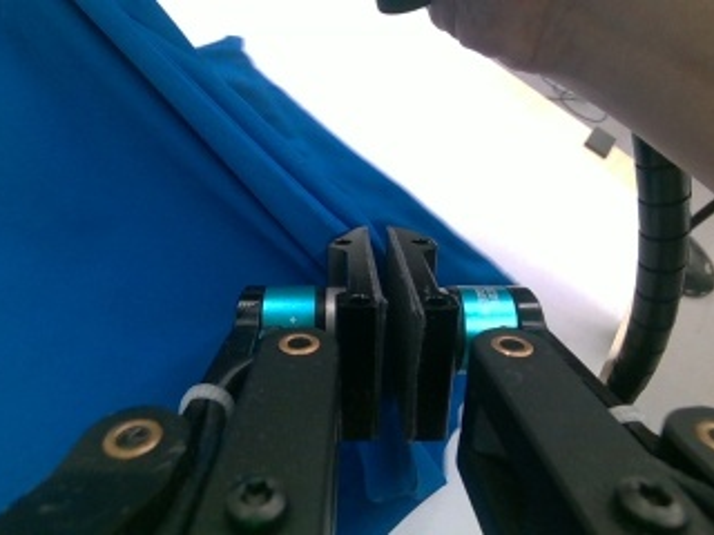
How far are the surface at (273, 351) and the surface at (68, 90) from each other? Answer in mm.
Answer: 156mm.
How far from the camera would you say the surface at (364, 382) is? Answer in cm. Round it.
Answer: 9cm.
